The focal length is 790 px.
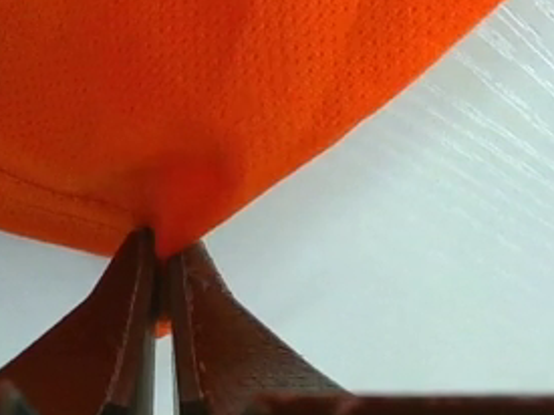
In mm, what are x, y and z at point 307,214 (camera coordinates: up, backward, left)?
(-1, -151, -5)

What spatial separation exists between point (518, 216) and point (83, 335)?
93 millimetres

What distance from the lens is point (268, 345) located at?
0.304 ft

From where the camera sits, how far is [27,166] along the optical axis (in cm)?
12.8

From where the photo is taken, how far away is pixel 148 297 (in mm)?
111

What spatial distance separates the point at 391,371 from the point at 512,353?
27mm

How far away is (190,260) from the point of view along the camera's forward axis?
0.126m

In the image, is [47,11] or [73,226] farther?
[73,226]

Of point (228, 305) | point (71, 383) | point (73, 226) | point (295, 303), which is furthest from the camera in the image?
point (295, 303)

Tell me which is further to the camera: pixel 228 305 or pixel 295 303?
pixel 295 303

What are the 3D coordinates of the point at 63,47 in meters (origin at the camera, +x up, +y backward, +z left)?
(0.024, -0.114, 0.032)

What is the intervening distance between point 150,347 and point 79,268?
0.231 feet

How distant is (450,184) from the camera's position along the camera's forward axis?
0.148m

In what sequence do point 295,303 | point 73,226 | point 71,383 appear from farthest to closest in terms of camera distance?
1. point 295,303
2. point 73,226
3. point 71,383

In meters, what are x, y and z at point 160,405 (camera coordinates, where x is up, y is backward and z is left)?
(-0.021, -0.083, 0.012)

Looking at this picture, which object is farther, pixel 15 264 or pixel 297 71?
pixel 15 264

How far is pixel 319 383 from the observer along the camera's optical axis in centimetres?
8.2

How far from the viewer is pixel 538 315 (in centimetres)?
17.8

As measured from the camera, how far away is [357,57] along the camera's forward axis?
11.5 centimetres

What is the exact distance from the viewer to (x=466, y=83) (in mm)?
132

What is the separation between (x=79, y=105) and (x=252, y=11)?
0.103ft

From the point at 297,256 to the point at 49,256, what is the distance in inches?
1.93

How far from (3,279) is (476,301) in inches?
3.87
